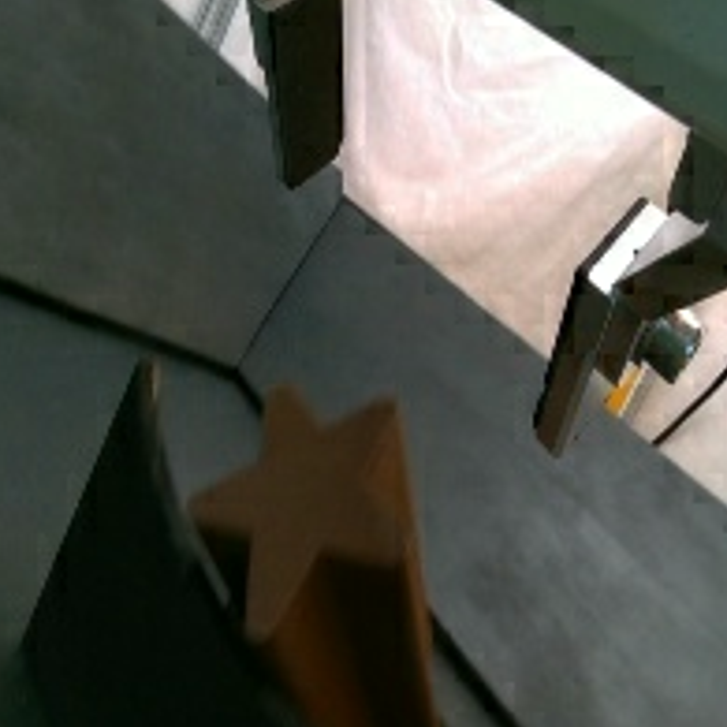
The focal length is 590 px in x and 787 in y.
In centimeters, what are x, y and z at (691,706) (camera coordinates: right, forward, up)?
(17.9, 30.6, -14.1)

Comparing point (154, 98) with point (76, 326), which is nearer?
point (76, 326)

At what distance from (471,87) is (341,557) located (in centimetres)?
60.5

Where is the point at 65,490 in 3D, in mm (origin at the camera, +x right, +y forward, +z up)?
(-121, 240, -39)

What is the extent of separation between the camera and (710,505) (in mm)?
384

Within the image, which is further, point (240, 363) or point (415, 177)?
point (415, 177)

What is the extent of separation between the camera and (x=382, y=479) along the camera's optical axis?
14.1 cm

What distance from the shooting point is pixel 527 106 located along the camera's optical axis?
611 millimetres

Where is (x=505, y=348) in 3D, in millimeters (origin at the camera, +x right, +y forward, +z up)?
(117, 477, 9)

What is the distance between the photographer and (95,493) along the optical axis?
0.538 ft

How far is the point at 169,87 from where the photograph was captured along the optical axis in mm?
448

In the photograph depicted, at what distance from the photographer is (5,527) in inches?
8.00

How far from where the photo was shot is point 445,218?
63.4 centimetres

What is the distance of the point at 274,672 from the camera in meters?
0.12

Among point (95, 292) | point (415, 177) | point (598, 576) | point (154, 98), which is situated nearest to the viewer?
point (598, 576)

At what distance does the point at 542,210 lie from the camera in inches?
22.71

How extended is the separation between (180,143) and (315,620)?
0.38 m

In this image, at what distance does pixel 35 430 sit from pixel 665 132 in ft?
1.74

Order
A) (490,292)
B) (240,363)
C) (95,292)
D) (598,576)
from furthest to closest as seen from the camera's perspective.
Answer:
(490,292) > (240,363) > (95,292) > (598,576)

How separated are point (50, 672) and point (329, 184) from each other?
49.1 centimetres

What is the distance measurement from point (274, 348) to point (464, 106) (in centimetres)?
32.8

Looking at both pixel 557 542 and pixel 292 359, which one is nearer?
pixel 557 542

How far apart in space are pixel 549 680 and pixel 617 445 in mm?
155
